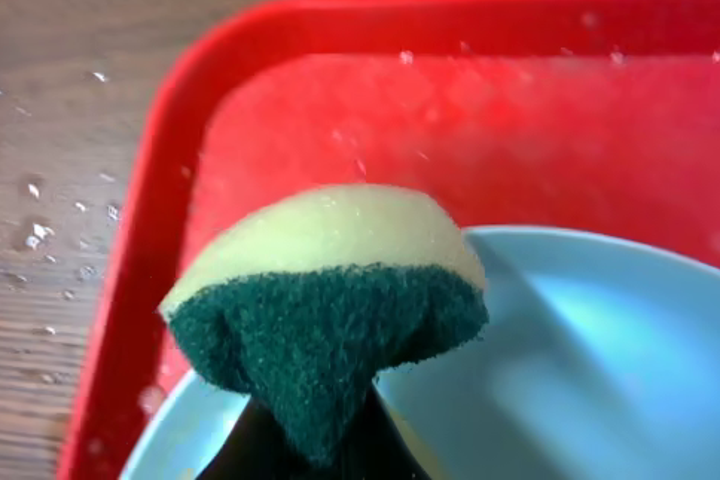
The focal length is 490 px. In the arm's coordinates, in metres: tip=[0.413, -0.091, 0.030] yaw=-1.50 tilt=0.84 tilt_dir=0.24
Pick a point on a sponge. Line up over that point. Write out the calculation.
Sponge: pixel (329, 293)
Going straight down, the gripper lands at: (313, 384)
Error right in the picture: about 0.009 m
Error up in the picture: about 0.010 m
Picture right, in the arm's axes = (cos(yaw), sin(yaw)) = (cos(-1.50), sin(-1.50)) = (0.071, -0.997)
Picture up, in the arm's axes = (-sin(yaw), cos(yaw)) = (0.997, 0.071)
Move = error right * picture right + error up * picture up = 0.009 * (0.071, -0.997) + 0.010 * (0.997, 0.071) = (0.011, -0.008) m
Target = tip + move = (0.413, -0.091) + (0.011, -0.008) = (0.424, -0.099) m
Distance to move = sqrt(0.011^2 + (-0.008)^2) = 0.014 m
Lined up to begin with (within 0.02 m)? 0.014 < 0.02, so yes
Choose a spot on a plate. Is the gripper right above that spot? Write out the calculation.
Plate: pixel (621, 381)
Going straight down, the gripper lands at: (313, 384)
Error right in the picture: about 0.068 m
Error up in the picture: about 0.001 m
Picture right, in the arm's axes = (cos(yaw), sin(yaw)) = (cos(-1.50), sin(-1.50)) = (0.071, -0.997)
Picture up, in the arm's axes = (-sin(yaw), cos(yaw)) = (0.997, 0.071)
Move = error right * picture right + error up * picture up = 0.068 * (0.071, -0.997) + 0.001 * (0.997, 0.071) = (0.006, -0.068) m
Target = tip + move = (0.413, -0.091) + (0.006, -0.068) = (0.419, -0.159) m
Distance to move = sqrt(0.006^2 + (-0.068)^2) = 0.068 m
Lined up (within 0.02 m)? 0.068 >= 0.02, so no
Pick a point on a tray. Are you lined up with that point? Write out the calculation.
Tray: pixel (577, 106)
Going straight down, the gripper lands at: (313, 384)
Error right in the picture: about 0.072 m
Error up in the picture: about 0.079 m
Picture right, in the arm's axes = (cos(yaw), sin(yaw)) = (cos(-1.50), sin(-1.50)) = (0.071, -0.997)
Picture up, in the arm's axes = (-sin(yaw), cos(yaw)) = (0.997, 0.071)
Move = error right * picture right + error up * picture up = 0.072 * (0.071, -0.997) + 0.079 * (0.997, 0.071) = (0.084, -0.066) m
Target = tip + move = (0.413, -0.091) + (0.084, -0.066) = (0.497, -0.157) m
Distance to move = sqrt(0.084^2 + (-0.066)^2) = 0.107 m
Lined up (within 0.02 m)? 0.107 >= 0.02, so no
